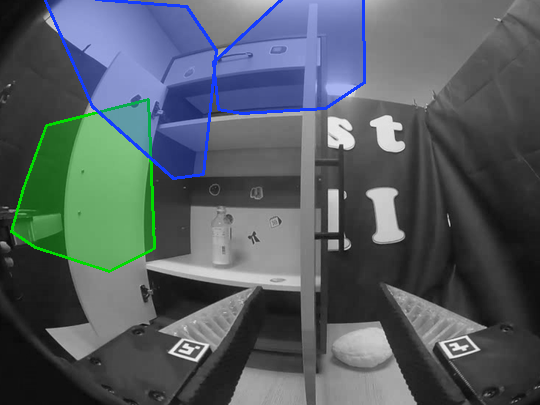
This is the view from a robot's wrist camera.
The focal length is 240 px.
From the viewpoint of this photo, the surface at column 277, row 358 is 58 centimetres away.
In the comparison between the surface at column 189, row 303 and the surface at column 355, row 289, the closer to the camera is the surface at column 189, row 303.
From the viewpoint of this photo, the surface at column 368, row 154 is 104 centimetres away.
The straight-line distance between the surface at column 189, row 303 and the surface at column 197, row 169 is 58 centimetres.
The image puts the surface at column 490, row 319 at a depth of 47 centimetres.
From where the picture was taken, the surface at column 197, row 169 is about 89 centimetres away.
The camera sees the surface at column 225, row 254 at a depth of 66 centimetres.
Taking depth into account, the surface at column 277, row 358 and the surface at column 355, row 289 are 52 centimetres apart.
